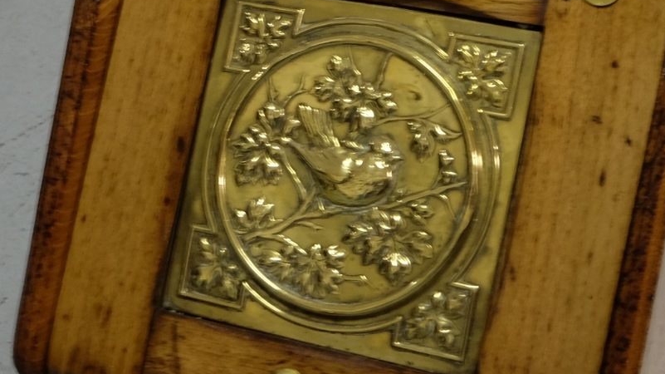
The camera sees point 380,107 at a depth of 100.1 cm.
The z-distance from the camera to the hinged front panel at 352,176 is 99.6 cm.
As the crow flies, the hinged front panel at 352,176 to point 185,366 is 13.4 cm.
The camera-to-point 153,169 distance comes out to 102.6 cm.
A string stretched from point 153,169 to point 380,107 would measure 13.0 cm.
